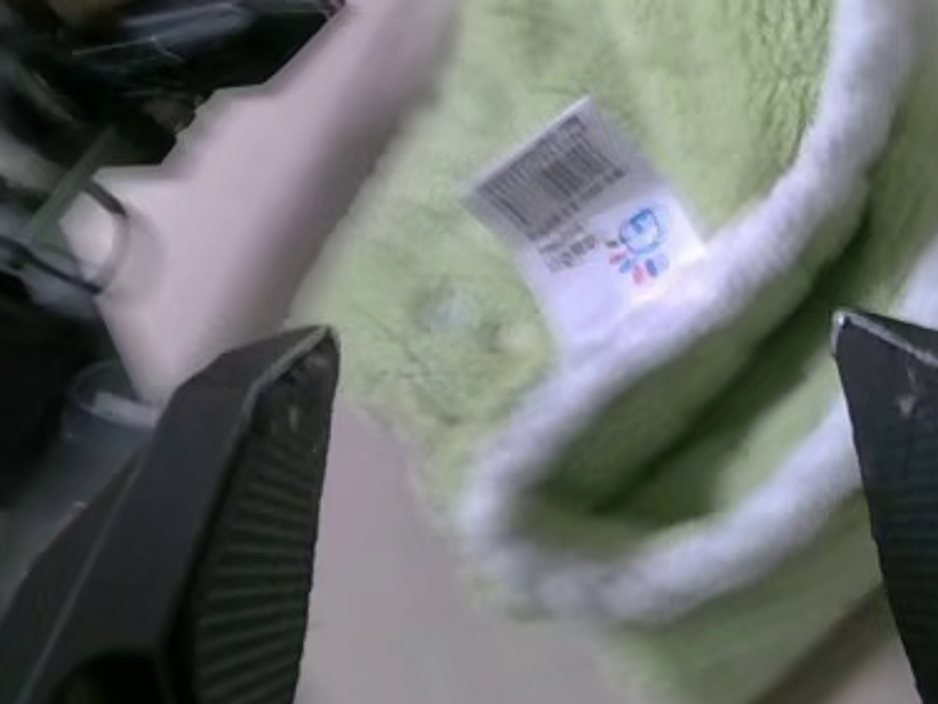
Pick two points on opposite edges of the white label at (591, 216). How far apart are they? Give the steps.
Actual size ≈ 3.1 cm
Edge pixels: (523, 269), (654, 170)
Size in the image = √((654 − 523)² + (269 − 170)²) = 164 px
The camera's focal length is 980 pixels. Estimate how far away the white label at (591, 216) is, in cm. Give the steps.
Distance from the camera = focal length × actual size ÷ size in the image = 980 × 3.1 ÷ 164 = 18.5 cm
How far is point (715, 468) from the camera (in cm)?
13.8
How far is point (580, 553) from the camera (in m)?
0.140
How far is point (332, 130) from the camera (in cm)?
35.0
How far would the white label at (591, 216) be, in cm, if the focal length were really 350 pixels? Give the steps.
Distance from the camera = focal length × actual size ÷ size in the image = 350 × 3.1 ÷ 164 = 6.6 cm
